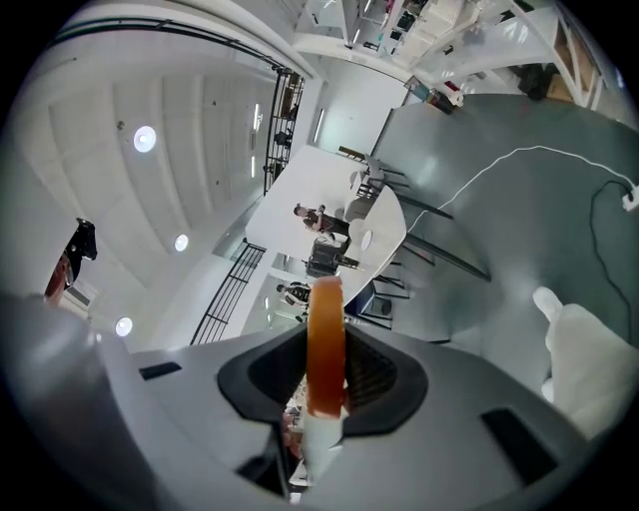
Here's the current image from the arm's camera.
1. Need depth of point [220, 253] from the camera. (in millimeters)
About 5119 mm
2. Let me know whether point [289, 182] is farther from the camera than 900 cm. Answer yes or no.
No
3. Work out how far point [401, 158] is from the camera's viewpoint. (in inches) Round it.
About 97 in
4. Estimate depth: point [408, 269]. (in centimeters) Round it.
About 149 cm
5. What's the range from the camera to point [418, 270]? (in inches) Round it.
About 52 in
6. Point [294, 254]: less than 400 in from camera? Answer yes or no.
Yes
